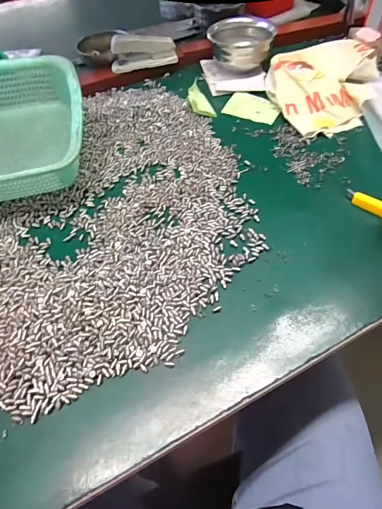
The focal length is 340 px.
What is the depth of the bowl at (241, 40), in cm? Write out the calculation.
Edge pixels: (206, 33), (276, 33)
Actual size ≈ 13.8 cm
Size in pixels = 276 - 206 = 70 px
Depth = focal length · actual size / size in pixels = 340 · 13.8 / 70 = 67.0 cm
